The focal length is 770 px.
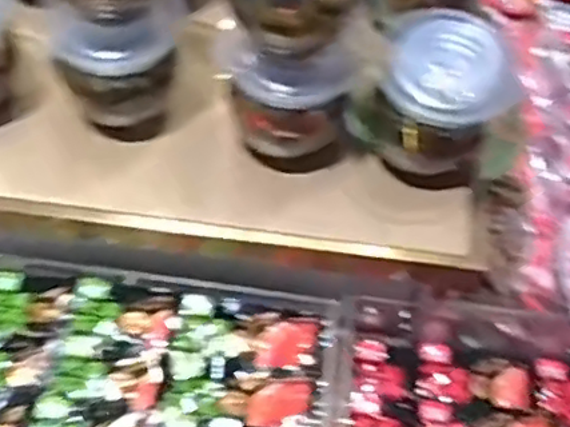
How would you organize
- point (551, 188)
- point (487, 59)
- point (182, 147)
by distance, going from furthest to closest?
1. point (551, 188)
2. point (182, 147)
3. point (487, 59)

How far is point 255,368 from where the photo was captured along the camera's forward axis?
1.976 feet

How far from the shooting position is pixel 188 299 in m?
0.610

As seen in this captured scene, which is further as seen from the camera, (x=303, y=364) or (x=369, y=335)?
(x=369, y=335)

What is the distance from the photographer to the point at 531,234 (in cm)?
64.7

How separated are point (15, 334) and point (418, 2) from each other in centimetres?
39.9

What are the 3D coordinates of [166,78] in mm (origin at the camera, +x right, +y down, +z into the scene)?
(-86, -98, 557)

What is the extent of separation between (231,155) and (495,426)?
303 millimetres

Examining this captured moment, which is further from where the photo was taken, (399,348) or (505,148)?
(399,348)

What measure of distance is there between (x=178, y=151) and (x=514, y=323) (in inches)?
12.29

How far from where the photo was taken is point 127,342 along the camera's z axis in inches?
23.07

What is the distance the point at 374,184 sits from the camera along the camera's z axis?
0.573 metres

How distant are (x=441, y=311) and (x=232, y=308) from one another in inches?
6.79

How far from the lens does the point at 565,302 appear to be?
23.88 inches

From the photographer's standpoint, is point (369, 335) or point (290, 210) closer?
point (290, 210)

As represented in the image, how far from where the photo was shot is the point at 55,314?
598 mm

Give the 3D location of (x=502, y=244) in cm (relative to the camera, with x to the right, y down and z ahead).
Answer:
(17.5, 2.5, 63.1)

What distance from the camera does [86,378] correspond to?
573 mm

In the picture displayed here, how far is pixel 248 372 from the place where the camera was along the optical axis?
0.601 metres

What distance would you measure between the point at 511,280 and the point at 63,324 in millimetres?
359

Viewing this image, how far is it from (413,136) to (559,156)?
215mm

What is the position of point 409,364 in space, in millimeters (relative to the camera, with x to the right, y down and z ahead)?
(104, 128, 656)

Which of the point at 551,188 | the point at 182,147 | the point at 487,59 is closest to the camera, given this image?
the point at 487,59
